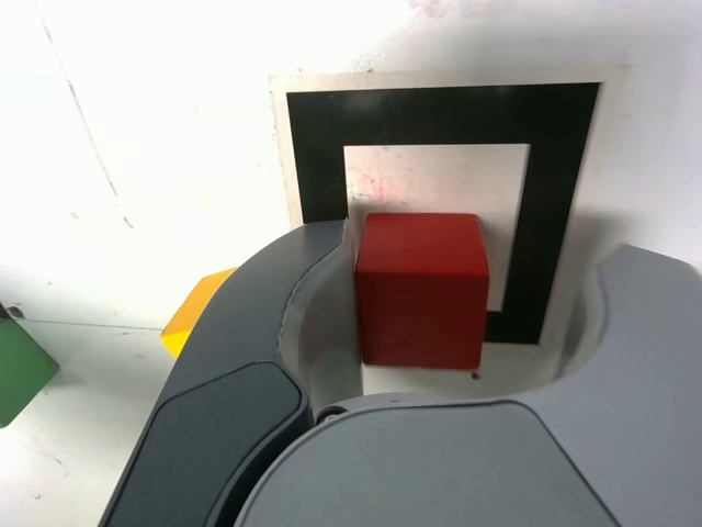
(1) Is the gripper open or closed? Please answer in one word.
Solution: Open
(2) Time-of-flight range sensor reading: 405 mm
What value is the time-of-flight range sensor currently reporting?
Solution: The time-of-flight range sensor is reporting 405 mm.
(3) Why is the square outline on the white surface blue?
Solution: The square outline on the white surface is black, not blue.
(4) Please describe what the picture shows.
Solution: The picture shows a grey gripper positioned around a red cube on a scuffed white surface marked with a black square outline, with a green block and a yellow-orange block partly visible to the left.
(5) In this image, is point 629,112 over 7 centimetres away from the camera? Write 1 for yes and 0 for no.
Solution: 1
